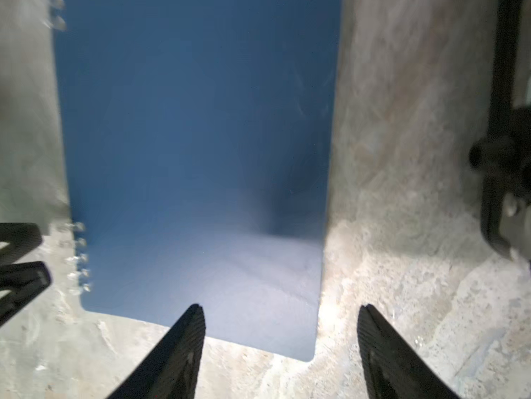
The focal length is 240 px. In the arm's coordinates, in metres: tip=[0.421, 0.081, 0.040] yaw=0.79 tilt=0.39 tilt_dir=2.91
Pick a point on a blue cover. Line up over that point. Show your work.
Blue cover: pixel (196, 60)
Where the gripper would land: (292, 269)
Offset right in the image: about -0.052 m
Offset up in the image: about 0.105 m
Image right, in the arm's axes = (cos(yaw), sin(yaw)) = (cos(0.79), sin(0.79)) = (0.704, 0.710)
Image up, in the arm's axes = (-sin(yaw), cos(yaw)) = (-0.710, 0.704)
Move = offset right * image right + offset up * image up = -0.052 * (0.704, 0.710) + 0.105 * (-0.710, 0.704) = (-0.111, 0.037) m
Goal = tip + move = (0.421, 0.081) + (-0.111, 0.037) = (0.310, 0.118) m
Length of the move = sqrt((-0.111)^2 + 0.037^2) = 0.117 m
Already lined up (within 0.02 m)? 0.117 >= 0.02, so no
